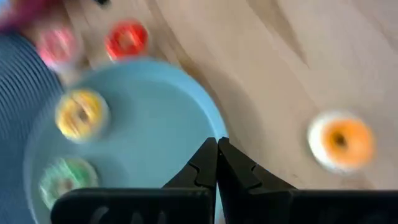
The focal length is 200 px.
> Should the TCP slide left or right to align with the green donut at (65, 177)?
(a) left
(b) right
a
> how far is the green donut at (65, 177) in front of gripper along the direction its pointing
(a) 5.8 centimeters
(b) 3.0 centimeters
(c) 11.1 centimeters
a
